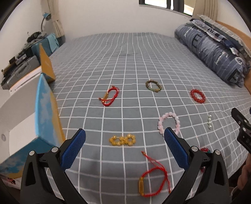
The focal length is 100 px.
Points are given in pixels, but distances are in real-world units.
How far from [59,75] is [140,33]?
92.9cm

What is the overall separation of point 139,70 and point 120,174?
40.1 centimetres

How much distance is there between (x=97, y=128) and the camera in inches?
8.89

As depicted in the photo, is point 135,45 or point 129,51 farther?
point 135,45

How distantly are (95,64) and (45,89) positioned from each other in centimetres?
33.0

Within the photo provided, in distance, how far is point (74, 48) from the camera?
72.2 centimetres

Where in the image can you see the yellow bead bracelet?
[122,139]

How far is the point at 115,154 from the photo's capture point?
185 millimetres

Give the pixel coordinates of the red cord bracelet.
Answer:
[153,182]

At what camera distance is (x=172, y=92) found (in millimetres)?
310

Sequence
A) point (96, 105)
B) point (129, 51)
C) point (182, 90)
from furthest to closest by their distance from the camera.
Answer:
point (129, 51), point (182, 90), point (96, 105)

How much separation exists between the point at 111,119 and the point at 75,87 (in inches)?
8.29

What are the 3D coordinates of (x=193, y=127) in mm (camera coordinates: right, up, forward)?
(193, -69, 216)

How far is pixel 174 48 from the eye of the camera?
0.702 m

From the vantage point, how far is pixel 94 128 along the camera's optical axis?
22.5 cm

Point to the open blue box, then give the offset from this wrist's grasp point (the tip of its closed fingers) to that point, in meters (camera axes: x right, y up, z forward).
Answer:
(45, 113), offset (-0.169, 0.013, 0.024)

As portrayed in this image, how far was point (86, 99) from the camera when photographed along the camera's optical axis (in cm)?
29.2

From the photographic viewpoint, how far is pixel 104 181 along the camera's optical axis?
142 mm

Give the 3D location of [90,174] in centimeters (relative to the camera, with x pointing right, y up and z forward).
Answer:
(-7.2, -14.8, 15.0)
